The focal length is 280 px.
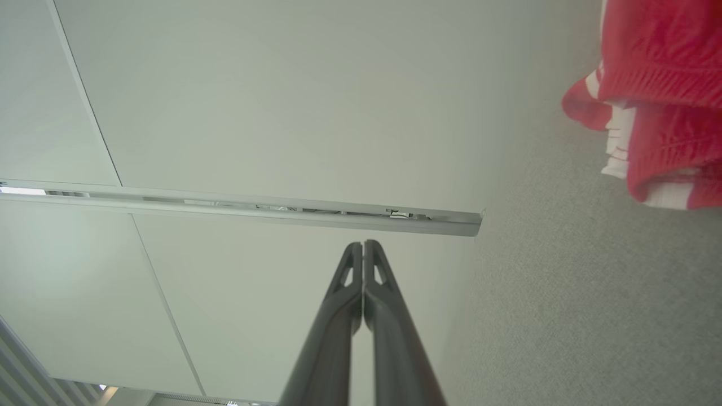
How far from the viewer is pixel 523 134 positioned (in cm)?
34.9

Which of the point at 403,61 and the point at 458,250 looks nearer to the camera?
the point at 403,61

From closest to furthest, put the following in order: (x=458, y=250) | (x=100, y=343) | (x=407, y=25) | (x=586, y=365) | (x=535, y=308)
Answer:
(x=586, y=365)
(x=535, y=308)
(x=407, y=25)
(x=458, y=250)
(x=100, y=343)

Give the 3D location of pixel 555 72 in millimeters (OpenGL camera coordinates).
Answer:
(215, 141, -290)

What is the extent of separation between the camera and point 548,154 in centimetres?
28.6

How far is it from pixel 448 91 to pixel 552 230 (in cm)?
38.9

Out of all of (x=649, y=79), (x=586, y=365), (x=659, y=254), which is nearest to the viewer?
(x=649, y=79)

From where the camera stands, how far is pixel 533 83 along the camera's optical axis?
33.9 cm

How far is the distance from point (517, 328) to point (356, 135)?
0.447m

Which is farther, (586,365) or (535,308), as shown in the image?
(535,308)

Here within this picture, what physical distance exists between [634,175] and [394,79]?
474 millimetres

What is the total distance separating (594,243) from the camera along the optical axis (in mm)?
208

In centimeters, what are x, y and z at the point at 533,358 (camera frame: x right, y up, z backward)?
(17.9, -15.8, -27.3)

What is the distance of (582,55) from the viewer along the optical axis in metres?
0.245

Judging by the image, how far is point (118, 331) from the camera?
876mm

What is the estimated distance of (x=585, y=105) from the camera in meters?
0.197

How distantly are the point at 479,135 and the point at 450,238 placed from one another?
0.273 m

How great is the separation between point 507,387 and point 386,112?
1.624ft

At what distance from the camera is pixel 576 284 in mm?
223

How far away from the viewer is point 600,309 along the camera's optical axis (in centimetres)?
19.6

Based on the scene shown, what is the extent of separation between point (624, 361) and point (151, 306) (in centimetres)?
105.4

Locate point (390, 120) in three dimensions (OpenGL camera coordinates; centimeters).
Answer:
(6.9, 17.3, -58.1)
